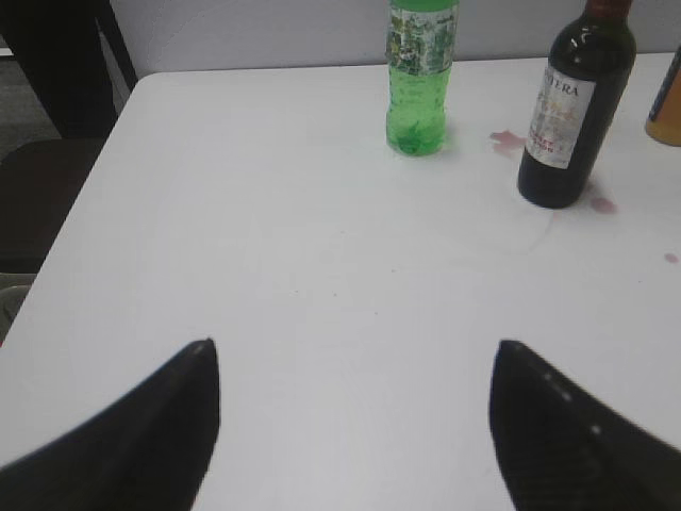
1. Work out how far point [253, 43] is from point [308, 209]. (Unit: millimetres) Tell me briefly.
About 305 millimeters, straight-line.
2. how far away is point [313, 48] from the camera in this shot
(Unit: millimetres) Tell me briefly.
About 713 millimeters from the camera.
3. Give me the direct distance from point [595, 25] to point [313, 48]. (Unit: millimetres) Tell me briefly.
Around 401 millimeters, point to point.
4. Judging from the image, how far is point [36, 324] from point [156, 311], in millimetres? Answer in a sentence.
It's about 101 millimeters.
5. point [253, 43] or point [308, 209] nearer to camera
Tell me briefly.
Should be point [308, 209].
